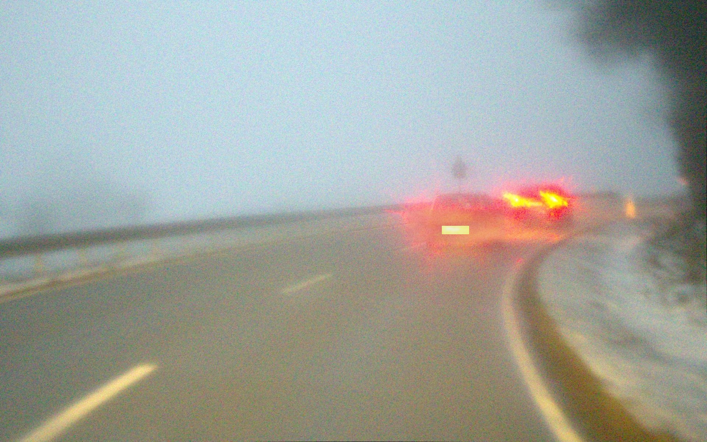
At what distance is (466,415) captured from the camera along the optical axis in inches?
346

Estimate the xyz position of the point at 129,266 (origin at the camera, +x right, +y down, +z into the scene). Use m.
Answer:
(-3.92, 0.88, 22.33)

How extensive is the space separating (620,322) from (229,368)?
23.5 ft

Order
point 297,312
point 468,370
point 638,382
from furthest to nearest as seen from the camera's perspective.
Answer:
point 297,312 → point 468,370 → point 638,382

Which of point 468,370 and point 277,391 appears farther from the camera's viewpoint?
point 468,370

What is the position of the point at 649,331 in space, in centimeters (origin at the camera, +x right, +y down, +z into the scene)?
(377, 145, 1597)

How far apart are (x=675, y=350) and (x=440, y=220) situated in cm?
1642

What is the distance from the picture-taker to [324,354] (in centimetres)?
1180

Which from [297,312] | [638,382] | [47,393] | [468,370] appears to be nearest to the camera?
[47,393]

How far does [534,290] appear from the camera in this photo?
64.5 ft

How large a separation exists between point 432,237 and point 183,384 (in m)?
20.4

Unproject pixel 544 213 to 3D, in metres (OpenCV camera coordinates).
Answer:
(6.46, -0.11, 42.14)

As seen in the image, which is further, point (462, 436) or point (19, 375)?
point (19, 375)

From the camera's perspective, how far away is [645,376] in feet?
34.5

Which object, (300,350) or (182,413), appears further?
(300,350)

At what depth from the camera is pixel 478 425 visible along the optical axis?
27.9ft

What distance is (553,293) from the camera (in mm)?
18404

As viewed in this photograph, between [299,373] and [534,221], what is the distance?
106 ft

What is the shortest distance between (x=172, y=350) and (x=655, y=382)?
443 centimetres

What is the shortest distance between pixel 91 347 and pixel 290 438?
4.57 meters

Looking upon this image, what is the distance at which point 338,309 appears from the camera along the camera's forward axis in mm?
15885

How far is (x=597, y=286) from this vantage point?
21506 millimetres

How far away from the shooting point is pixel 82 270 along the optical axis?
20.6 metres
